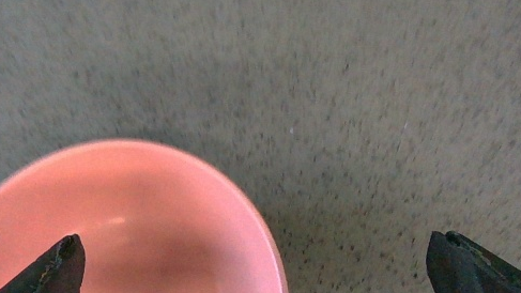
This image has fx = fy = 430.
What's the camera's distance to the bowl located at (133, 207)? Use mm. 203
How much do the fingers need to go left or right to get in line with the bowl located at (133, 207)? Use mm. left: 44
